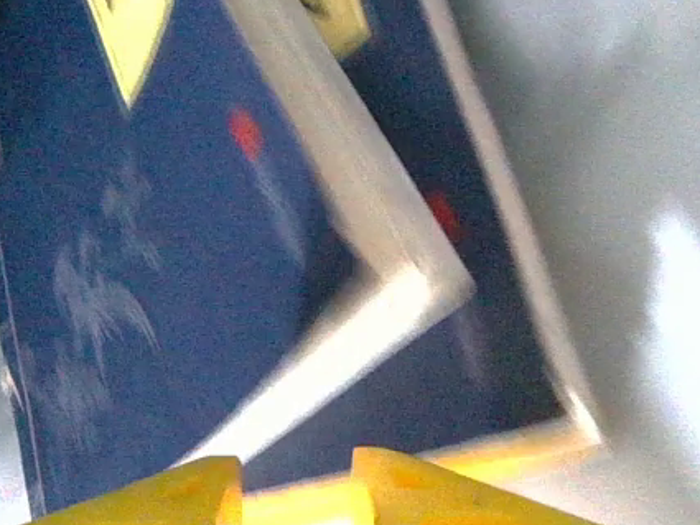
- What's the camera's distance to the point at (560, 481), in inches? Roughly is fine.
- 5 inches
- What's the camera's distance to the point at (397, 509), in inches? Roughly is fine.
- 3 inches
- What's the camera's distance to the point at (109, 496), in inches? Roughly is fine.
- 3 inches
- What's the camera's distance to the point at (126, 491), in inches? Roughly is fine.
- 3 inches
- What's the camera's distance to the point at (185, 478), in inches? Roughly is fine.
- 3 inches
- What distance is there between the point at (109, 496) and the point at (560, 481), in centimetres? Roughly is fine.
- 9 centimetres
